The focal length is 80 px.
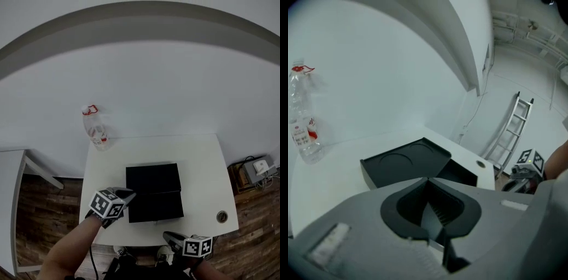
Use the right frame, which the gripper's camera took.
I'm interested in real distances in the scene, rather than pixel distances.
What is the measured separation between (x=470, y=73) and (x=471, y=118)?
117.2 cm

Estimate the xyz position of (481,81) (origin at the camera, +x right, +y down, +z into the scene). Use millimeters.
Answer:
(865, -926, 1021)

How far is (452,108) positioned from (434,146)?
86.2 cm

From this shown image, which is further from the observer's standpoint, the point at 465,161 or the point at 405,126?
the point at 405,126

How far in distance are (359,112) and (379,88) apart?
5.20 inches

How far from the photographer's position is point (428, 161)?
9.20 inches

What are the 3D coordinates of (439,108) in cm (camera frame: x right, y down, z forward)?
(11.6, -30.8, 77.3)

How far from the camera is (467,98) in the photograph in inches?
49.72

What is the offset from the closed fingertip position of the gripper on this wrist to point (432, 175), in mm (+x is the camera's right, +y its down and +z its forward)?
(7, 35, 81)

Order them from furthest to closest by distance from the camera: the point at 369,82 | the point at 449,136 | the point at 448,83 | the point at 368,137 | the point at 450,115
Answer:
the point at 449,136, the point at 450,115, the point at 448,83, the point at 368,137, the point at 369,82

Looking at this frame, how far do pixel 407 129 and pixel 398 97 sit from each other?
22.5 cm

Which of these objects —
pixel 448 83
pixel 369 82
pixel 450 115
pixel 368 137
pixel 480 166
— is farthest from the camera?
pixel 450 115

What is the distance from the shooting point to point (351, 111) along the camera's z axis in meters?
0.241

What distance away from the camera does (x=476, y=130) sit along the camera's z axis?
71.96 inches

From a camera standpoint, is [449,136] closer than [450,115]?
No

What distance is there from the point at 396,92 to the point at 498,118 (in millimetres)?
2156

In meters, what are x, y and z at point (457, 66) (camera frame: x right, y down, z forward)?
(0.284, -0.696, 0.612)

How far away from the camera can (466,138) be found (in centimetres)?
197.3

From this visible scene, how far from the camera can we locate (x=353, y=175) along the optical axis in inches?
7.06

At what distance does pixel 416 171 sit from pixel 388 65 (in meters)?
0.416

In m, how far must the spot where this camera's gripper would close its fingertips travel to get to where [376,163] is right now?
0.135

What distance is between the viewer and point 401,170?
0.179 m

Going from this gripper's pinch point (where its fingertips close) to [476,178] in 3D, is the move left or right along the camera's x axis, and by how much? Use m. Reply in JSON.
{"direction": "right", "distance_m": 0.158}

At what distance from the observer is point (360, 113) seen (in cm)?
27.8

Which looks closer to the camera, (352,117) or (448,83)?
(352,117)

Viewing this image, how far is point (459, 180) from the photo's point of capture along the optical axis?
0.283 m

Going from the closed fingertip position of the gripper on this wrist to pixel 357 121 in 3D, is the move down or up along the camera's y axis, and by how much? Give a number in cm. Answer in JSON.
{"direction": "up", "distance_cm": 13.3}
